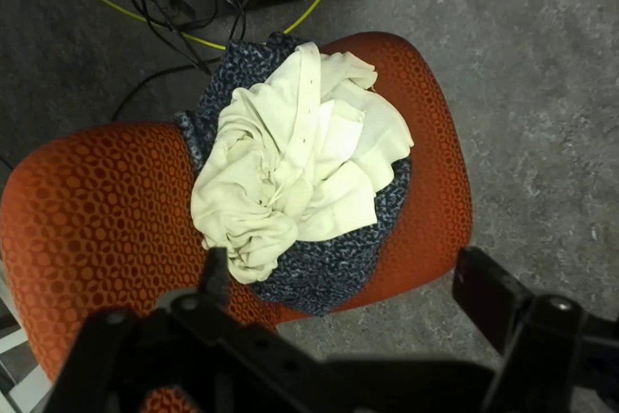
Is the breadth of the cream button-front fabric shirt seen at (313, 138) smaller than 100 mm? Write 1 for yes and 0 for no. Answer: 0
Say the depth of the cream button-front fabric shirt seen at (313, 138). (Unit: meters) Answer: Depth: 0.615 m.
